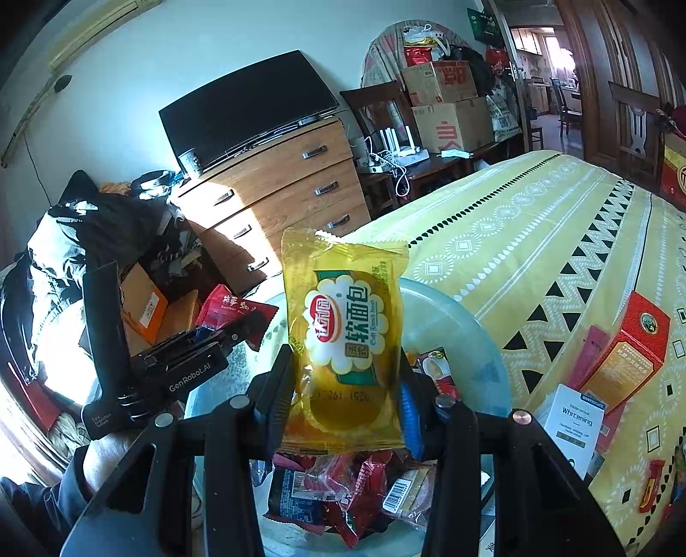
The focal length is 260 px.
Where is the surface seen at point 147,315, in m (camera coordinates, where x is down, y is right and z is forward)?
(0.109, -0.702, 0.749)

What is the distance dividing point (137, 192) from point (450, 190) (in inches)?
51.22

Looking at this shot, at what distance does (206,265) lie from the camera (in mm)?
1047

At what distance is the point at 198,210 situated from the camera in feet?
3.02

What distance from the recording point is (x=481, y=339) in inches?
9.33

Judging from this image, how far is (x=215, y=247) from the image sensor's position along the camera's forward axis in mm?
1025

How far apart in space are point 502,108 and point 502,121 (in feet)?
0.42

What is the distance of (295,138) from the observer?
0.94 metres

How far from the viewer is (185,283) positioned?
0.98 meters

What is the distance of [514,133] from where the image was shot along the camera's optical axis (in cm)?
134.8

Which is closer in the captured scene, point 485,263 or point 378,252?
point 378,252

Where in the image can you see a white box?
[575, 422]

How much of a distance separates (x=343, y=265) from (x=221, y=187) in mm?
1014

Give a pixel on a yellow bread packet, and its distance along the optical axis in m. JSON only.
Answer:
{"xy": [347, 339], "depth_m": 0.104}

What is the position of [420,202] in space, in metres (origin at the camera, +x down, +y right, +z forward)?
(-0.235, 0.218, 0.691)

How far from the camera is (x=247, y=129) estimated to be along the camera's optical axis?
98.4 centimetres

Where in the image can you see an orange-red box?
(630, 347)

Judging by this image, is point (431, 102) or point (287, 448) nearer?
point (287, 448)

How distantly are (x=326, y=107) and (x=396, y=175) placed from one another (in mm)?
500

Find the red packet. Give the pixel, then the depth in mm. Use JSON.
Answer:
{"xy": [232, 306], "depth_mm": 219}

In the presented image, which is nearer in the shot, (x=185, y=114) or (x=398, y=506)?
(x=398, y=506)
